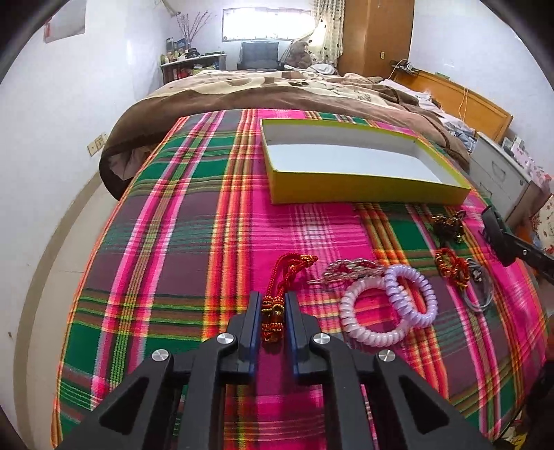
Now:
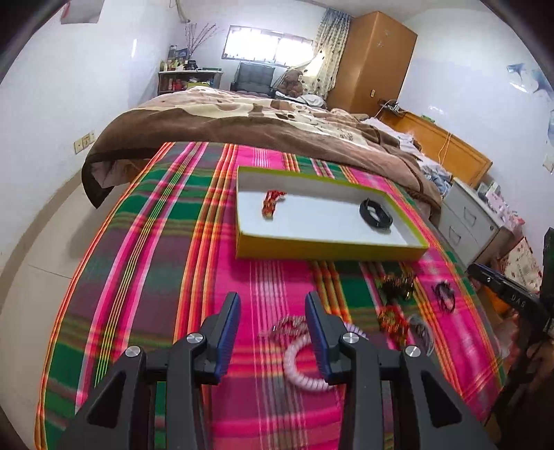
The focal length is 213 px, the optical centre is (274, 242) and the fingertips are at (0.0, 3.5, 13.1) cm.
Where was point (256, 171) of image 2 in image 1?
[280, 122]
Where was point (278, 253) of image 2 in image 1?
[319, 194]
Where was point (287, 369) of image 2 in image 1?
[346, 319]
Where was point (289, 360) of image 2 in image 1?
[346, 309]
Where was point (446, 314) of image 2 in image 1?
[497, 261]
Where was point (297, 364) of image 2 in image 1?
[356, 314]
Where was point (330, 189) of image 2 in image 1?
[360, 135]
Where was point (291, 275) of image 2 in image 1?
[336, 217]
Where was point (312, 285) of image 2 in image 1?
[360, 227]
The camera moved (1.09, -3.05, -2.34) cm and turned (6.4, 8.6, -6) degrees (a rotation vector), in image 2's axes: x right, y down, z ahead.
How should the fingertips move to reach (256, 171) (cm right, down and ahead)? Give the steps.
Same point in image 1: (280, 122)
Lens distortion: too large to triangulate
Depth: about 30.6 cm
Right of the camera: about -2.7 cm
Down from the camera: about -10.6 cm
Offset = (right, down, depth) - fingertips = (-2.7, -10.6, 30.6) - (0.0, 3.5, 13.1) = (-2.7, -14.1, 17.5) cm
Would the fingertips close on that exact spot? no
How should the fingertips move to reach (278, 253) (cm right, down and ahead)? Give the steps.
Same point in image 1: (319, 194)
Lens distortion: small
Corrected for the turn = (319, 194) rotated by (-6.4, -8.6, 6) degrees = (289, 222)
Disparity in y = 222 - 253 = -31 px
Pixels from centre = 222 - 242 = -20 px
Depth = (focal length * move down - pixels from centre * move ahead) / disparity = (213 * (-3.05) - (-20) * (-2.34)) / (-31) = (-649.65 - 46.8) / (-31) = -696.45 / (-31) = 22.5 cm
Right of the camera = (x - centre x) * depth / focal length = (278 - 274) * 22.5 / 213 = 0.4 cm
Down from the camera = (y - centre y) * depth / focal length = (253 - 242) * 22.5 / 213 = 1.2 cm
Offset = (right, down, depth) - fingertips = (0.4, 1.2, 22.5) - (0.0, 3.5, 13.1) = (0.4, -2.3, 9.4) cm
Would the fingertips close on that exact spot? no
